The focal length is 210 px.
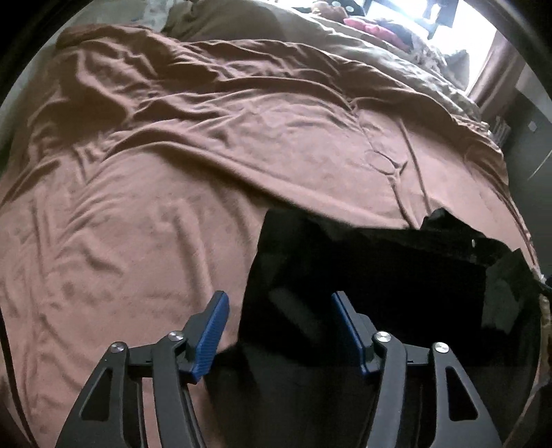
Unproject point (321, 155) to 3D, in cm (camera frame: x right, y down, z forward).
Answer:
(5.6, -10.6, 24.9)

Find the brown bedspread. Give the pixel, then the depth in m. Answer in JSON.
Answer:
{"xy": [155, 206], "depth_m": 0.170}

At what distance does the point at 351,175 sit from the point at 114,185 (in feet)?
0.90

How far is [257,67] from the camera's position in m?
0.33

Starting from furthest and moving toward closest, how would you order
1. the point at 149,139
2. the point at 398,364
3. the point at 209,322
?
the point at 149,139 → the point at 209,322 → the point at 398,364

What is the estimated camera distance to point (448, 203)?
0.26m

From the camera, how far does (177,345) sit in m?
0.07

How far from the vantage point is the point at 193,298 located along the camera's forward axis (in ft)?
0.45

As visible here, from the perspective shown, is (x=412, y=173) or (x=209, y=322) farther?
(x=412, y=173)

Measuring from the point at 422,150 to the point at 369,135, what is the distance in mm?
148

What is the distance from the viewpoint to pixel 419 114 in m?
0.39

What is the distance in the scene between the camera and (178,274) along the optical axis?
144 mm

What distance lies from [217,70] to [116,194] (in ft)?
0.99

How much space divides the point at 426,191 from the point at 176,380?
354 millimetres

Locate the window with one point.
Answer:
(469,37)

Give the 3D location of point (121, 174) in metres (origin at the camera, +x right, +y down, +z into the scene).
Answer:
(-0.175, -0.073, 0.181)

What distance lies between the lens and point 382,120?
35.5 cm

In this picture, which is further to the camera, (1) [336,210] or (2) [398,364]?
(1) [336,210]

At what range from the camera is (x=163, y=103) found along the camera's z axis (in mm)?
236
